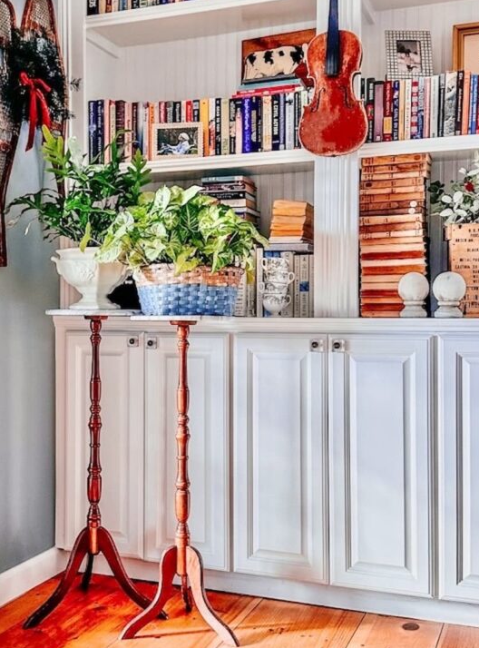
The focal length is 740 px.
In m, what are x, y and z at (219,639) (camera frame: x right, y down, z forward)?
(-0.06, 0.92, 2.18)

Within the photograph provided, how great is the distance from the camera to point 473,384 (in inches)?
86.0

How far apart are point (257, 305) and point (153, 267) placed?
0.59 metres

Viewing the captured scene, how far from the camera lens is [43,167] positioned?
271 centimetres

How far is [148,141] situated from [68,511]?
137 cm

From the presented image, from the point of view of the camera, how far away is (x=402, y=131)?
2405 mm

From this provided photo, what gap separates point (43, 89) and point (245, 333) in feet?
3.58

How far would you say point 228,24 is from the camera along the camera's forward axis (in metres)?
2.76

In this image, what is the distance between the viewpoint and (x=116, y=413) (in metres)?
2.63

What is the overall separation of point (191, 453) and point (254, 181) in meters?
1.04

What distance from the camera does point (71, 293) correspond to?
2.74 meters

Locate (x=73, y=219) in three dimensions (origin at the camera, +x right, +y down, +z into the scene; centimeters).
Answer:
(-55, -34, 247)

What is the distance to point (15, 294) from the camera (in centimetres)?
256

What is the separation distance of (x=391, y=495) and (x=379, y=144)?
44.0 inches

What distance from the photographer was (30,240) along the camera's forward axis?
262 centimetres

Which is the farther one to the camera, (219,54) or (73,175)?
(219,54)

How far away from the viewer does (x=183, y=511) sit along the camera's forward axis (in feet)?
7.23

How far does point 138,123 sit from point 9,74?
0.47 metres

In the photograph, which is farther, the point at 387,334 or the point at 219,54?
the point at 219,54

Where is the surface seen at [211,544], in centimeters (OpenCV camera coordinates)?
(-9, 74, 250)
